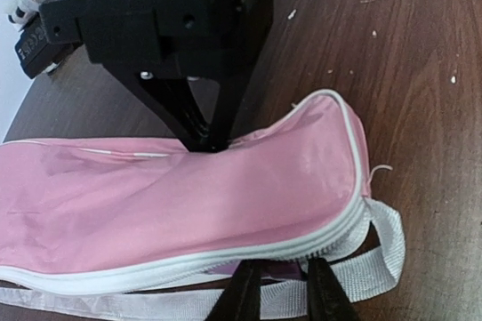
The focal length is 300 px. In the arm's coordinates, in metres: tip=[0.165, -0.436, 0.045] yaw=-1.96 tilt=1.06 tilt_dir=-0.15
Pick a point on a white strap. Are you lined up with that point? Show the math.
White strap: pixel (370, 274)
Going straight down, the gripper lands at: (299, 274)
Offset right in the image ≈ 0.026 m
Offset up in the image ≈ -0.001 m
Image right, in the arm's axes = (cos(yaw), sin(yaw)) = (cos(-1.96), sin(-1.96)) = (-0.379, -0.925)
Image up, in the arm's axes = (-sin(yaw), cos(yaw)) = (0.925, -0.379)
Move = offset right × image right + offset up × image up = 0.026 × (-0.379, -0.925) + (-0.001) × (0.925, -0.379) = (-0.011, -0.024) m
Goal = tip + move = (0.165, -0.436) + (-0.011, -0.024) = (0.154, -0.460) m
Distance to move = √((-0.011)² + (-0.024)²) = 0.026 m
Lined up (within 0.02 m)? 0.026 ≥ 0.02, so no
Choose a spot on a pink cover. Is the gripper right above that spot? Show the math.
Pink cover: pixel (91, 204)
Going straight down, the gripper lands at: (299, 274)
Offset right in the image ≈ -0.148 m
Offset up in the image ≈ 0.037 m
Image right, in the arm's axes = (cos(yaw), sin(yaw)) = (cos(-1.96), sin(-1.96)) = (-0.379, -0.925)
Image up, in the arm's axes = (-sin(yaw), cos(yaw)) = (0.925, -0.379)
Move = offset right × image right + offset up × image up = -0.148 × (-0.379, -0.925) + 0.037 × (0.925, -0.379) = (0.090, 0.123) m
Goal = tip + move = (0.165, -0.436) + (0.090, 0.123) = (0.255, -0.313) m
Distance to move = √(0.090² + 0.123²) = 0.152 m
Lined up (within 0.02 m)? 0.152 ≥ 0.02, so no
